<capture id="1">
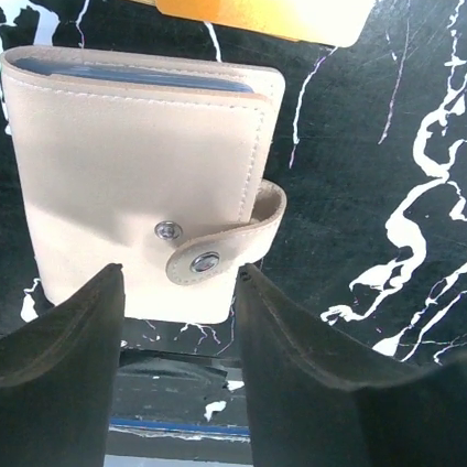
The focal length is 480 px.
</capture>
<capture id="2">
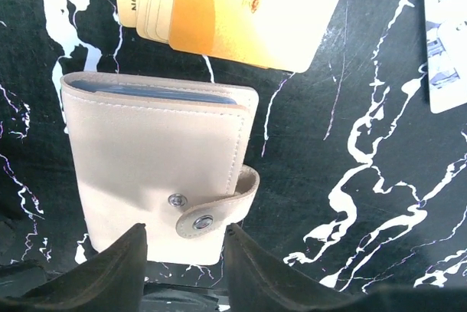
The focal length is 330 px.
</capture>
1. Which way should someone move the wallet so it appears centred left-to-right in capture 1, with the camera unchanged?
right
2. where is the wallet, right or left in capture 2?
left
